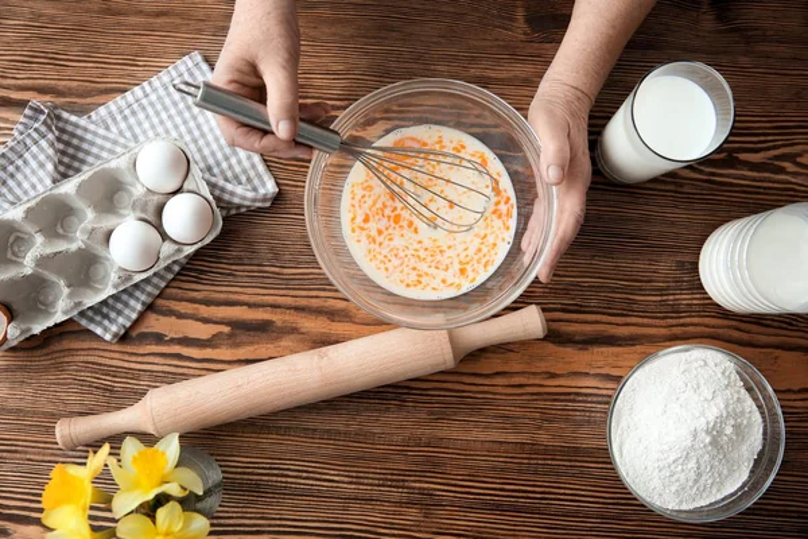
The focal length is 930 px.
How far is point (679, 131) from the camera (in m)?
0.741
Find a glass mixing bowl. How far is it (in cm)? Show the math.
Position in the image: (459, 117)
Edge pixels: (392, 322), (462, 82)
Size in pixels = √((462 − 392)² + (322 − 82)²) = 250 px
Real size ≈ 20.8 cm
Distance from the camera = focal length × real size / size in pixels = 930 × 20.8 / 250 = 77.4 cm
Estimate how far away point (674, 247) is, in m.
0.794
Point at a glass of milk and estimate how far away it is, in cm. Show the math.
Position in the image: (667, 123)
Edge pixels: (601, 171), (725, 81)
Size in pixels = √((725 − 601)² + (171 − 81)²) = 153 px
Real size ≈ 12.2 cm
Distance from the camera = focal length × real size / size in pixels = 930 × 12.2 / 153 = 74.2 cm
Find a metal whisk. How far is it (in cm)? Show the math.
Position in the image: (379, 162)
Edge pixels: (174, 84), (486, 205)
Size in pixels = √((486 − 174)² + (205 − 84)²) = 335 px
Real size ≈ 27.8 cm
Distance from the camera = focal length × real size / size in pixels = 930 × 27.8 / 335 = 77.2 cm
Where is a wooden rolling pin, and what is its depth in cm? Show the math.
Position in the image: (299, 379)
Edge pixels: (57, 435), (542, 322)
Size in pixels = √((542 − 57)² + (435 − 322)²) = 498 px
Real size ≈ 40.2 cm
Distance from the camera = focal length × real size / size in pixels = 930 × 40.2 / 498 = 75.1 cm
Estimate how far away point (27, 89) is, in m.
0.804
